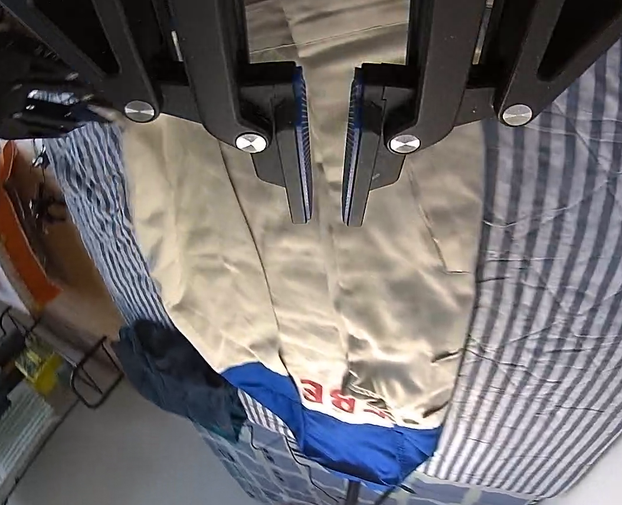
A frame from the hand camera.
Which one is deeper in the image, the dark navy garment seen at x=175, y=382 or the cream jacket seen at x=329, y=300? The dark navy garment
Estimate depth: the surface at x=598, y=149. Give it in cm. ~20.9 centimeters
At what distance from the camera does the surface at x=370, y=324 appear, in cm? ~38.9 centimeters
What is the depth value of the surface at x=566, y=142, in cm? ~22.3 centimeters
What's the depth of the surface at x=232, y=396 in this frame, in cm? ~66.6 centimeters
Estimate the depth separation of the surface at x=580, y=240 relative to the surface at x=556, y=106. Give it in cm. ~4.0 centimeters
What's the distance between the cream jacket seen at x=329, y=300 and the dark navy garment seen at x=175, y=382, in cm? ~41.1 centimeters
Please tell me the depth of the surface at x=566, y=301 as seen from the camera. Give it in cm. ~28.5 centimeters
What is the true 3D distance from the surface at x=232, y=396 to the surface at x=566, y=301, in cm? ~60.5 centimeters
